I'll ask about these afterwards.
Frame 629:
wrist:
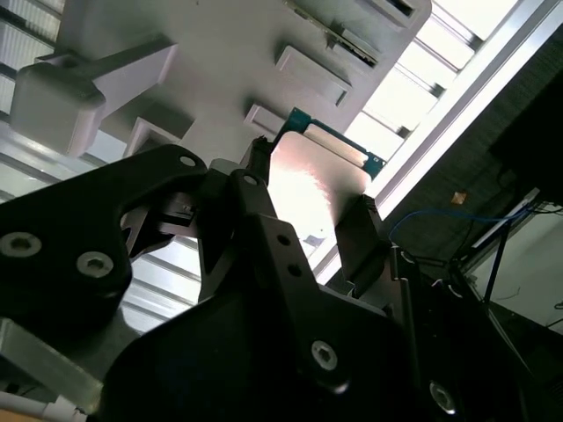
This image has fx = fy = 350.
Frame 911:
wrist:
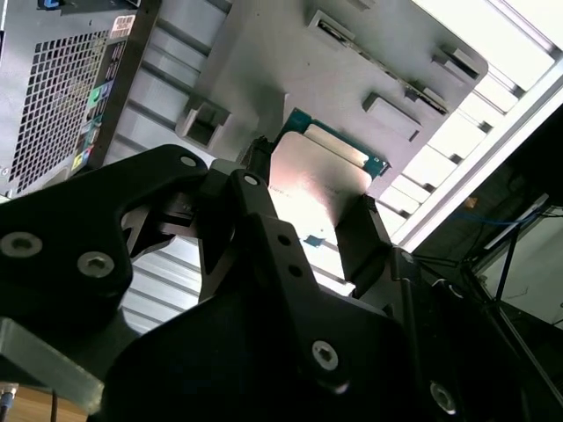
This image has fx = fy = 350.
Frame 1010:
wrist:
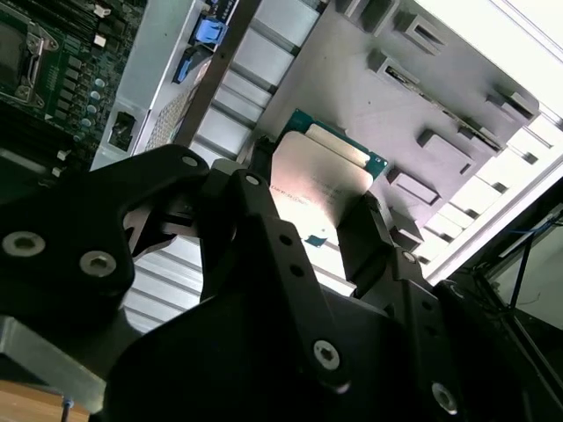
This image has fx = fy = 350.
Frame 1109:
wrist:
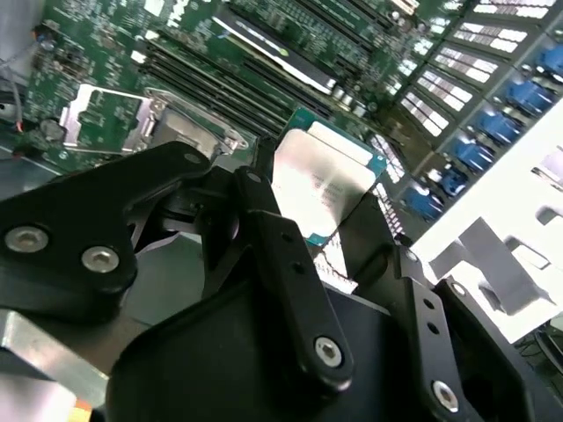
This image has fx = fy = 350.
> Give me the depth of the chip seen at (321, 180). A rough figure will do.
146 mm
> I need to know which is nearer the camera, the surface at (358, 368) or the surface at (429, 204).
the surface at (358, 368)
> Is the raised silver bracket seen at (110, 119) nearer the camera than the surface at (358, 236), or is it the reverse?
the surface at (358, 236)
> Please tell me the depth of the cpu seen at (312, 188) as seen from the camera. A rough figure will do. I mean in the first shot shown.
152 mm
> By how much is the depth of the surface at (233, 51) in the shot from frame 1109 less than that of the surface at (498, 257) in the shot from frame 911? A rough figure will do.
938 mm
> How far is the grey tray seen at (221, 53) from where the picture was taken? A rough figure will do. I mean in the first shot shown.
249 mm
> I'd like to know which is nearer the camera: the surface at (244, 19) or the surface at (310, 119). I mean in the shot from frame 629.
the surface at (310, 119)
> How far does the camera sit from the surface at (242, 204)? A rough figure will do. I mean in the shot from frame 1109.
100 mm
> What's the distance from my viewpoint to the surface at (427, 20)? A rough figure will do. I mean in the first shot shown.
241 mm
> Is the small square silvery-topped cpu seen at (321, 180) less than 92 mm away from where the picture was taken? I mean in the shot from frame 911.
no
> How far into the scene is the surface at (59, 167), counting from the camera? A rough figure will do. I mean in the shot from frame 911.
280 mm
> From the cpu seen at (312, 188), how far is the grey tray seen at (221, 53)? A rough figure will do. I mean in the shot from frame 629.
152 mm
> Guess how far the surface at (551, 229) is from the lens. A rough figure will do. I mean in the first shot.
1110 mm
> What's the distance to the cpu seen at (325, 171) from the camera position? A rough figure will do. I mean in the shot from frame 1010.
146 mm
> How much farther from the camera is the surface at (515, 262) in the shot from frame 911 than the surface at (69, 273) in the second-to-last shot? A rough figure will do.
1196 mm
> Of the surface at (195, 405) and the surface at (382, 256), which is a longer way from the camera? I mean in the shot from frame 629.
the surface at (382, 256)
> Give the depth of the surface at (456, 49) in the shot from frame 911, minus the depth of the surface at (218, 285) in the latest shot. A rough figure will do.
181 mm
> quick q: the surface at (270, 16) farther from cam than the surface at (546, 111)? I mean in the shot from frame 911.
no
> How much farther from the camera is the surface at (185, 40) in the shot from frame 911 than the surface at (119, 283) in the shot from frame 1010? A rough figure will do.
236 mm
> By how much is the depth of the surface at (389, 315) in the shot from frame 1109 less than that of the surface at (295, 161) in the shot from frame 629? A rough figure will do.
57 mm
